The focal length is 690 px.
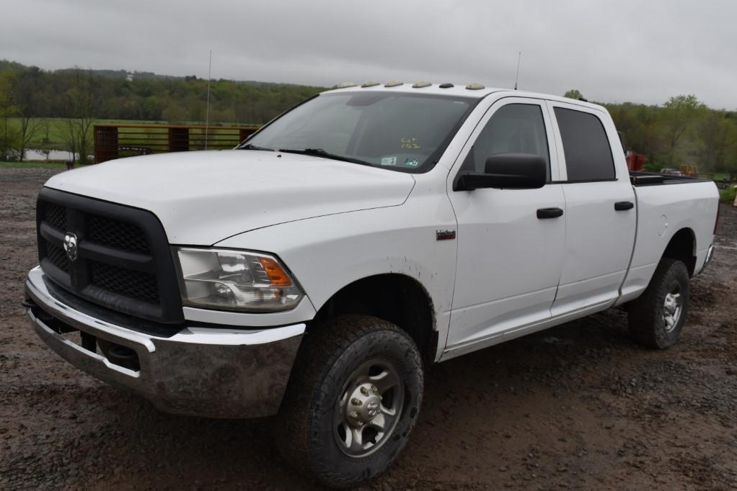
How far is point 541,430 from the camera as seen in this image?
3991mm

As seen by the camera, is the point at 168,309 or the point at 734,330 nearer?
the point at 168,309

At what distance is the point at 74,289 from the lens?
2990 millimetres

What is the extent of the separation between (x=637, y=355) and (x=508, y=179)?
9.11ft

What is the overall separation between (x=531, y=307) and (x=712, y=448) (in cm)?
125

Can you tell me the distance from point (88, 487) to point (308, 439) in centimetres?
103

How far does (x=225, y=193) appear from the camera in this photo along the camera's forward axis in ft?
9.08

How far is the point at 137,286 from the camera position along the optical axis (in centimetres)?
277

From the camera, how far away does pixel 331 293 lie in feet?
9.32

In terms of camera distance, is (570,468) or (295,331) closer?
(295,331)

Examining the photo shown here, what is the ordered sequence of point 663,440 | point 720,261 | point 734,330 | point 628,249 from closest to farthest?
point 663,440 < point 628,249 < point 734,330 < point 720,261

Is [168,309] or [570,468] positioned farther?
[570,468]

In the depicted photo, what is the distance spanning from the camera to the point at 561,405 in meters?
4.37

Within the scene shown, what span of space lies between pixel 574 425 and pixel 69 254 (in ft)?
9.58

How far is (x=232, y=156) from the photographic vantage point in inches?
148

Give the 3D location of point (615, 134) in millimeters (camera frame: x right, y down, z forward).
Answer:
(1829, -825, 5117)

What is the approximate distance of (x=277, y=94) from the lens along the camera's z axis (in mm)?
14748

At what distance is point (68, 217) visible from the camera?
298cm

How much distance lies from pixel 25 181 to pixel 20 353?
12413mm

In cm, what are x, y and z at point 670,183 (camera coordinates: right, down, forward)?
(238, -49, 545)

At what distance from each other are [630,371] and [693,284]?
3.62 m

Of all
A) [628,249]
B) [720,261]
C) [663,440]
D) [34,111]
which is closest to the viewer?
[663,440]

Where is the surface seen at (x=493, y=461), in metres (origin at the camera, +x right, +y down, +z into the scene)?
(0.65, 1.12, 3.57)
